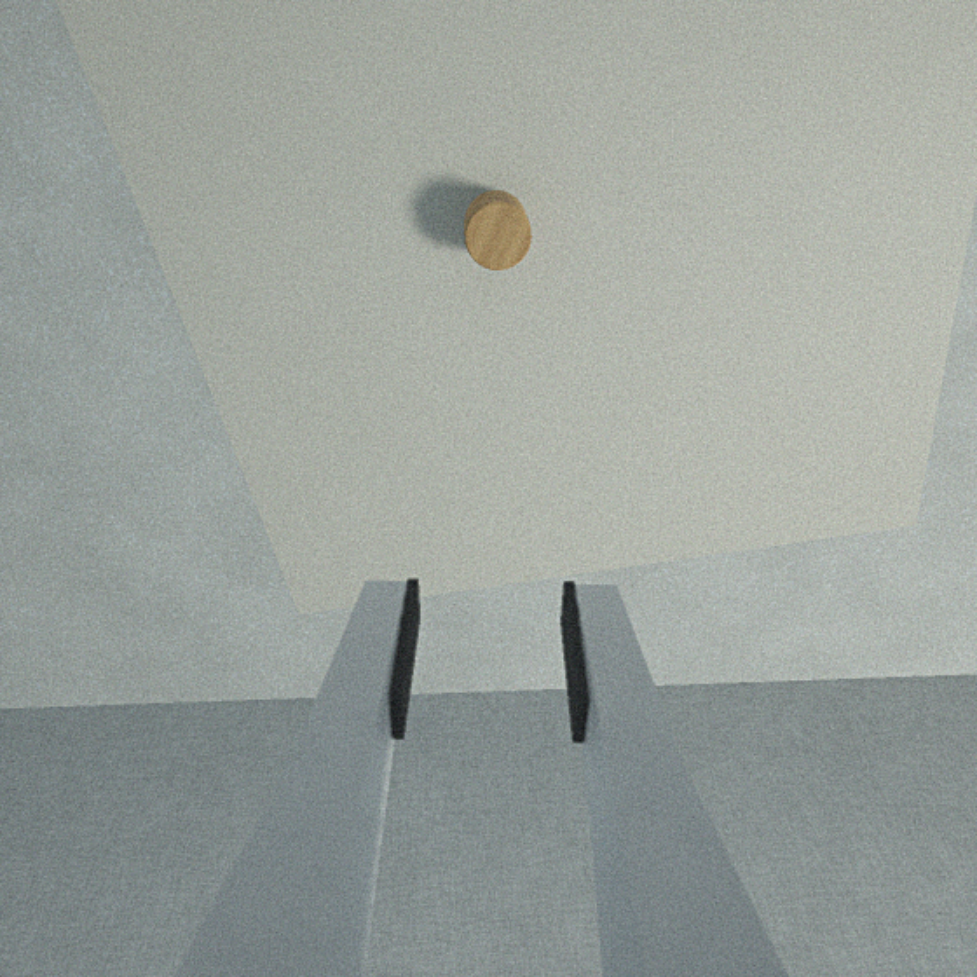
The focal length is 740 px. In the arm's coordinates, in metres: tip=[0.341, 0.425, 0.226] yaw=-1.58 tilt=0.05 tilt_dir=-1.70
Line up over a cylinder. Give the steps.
Cylinder: pixel (496, 231)
Where the gripper would land: (471, 237)
Offset right in the image ≈ 0.012 m
Offset up in the image ≈ 0.003 m
Image right, in the arm's axes = (cos(yaw), sin(yaw)) = (cos(-1.58), sin(-1.58)) = (-0.009, -1.000)
Image up, in the arm's axes = (-sin(yaw), cos(yaw)) = (1.000, -0.009)
Move = offset right × image right + offset up × image up = 0.012 × (-0.009, -1.000) + 0.003 × (1.000, -0.009) = (0.003, -0.012) m
Goal = tip + move = (0.341, 0.425) + (0.003, -0.012) = (0.344, 0.413) m
Distance to move = √(0.003² + (-0.012)²) = 0.012 m
Lined up to begin with (within 0.02 m)? 0.012 < 0.02, so yes
